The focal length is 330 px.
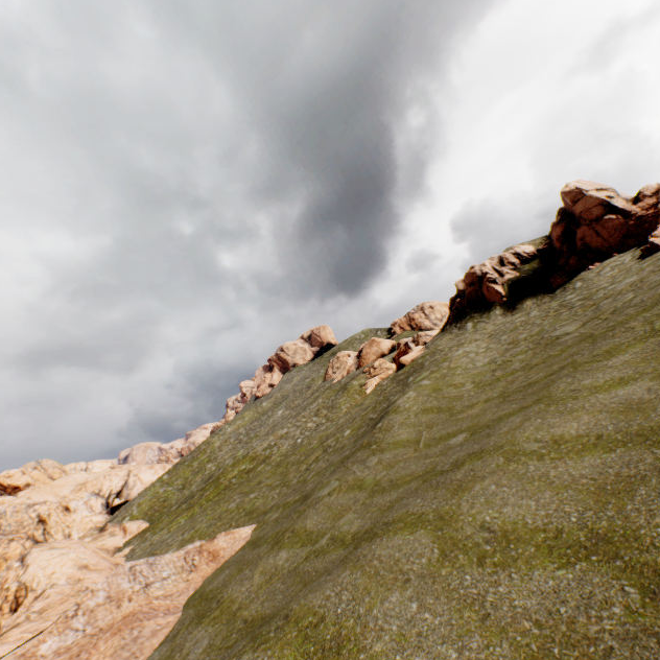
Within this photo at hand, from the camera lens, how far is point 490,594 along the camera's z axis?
4933 mm

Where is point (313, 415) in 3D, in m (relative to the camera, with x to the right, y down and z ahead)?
(-2.72, 14.67, 56.89)

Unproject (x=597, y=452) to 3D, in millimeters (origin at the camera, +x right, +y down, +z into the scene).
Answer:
(5509, 2540, 6849)

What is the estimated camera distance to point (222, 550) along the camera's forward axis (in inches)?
689

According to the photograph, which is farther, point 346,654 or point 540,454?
point 540,454

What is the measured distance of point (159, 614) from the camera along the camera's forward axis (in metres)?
12.4

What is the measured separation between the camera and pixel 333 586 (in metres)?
6.53

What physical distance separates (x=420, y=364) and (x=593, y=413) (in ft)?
76.0

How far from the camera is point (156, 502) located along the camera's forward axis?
64.0 meters

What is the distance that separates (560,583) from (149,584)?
16896 mm

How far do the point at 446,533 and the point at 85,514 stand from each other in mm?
86808

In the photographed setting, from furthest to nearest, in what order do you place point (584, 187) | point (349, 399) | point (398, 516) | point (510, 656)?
point (349, 399) → point (584, 187) → point (398, 516) → point (510, 656)

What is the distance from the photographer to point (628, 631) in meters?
3.56

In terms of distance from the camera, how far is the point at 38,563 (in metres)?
28.0

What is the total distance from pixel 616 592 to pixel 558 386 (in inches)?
326

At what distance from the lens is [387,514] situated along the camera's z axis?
30.9 feet

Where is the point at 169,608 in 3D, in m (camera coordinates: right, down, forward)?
(-6.23, 10.87, 12.95)

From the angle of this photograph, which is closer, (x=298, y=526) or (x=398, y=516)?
(x=398, y=516)

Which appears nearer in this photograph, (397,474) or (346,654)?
(346,654)

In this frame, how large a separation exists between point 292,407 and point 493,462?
70.9 m

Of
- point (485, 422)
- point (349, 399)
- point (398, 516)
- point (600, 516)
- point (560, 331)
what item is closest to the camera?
point (600, 516)

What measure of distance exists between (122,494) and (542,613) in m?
94.3

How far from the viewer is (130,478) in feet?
258
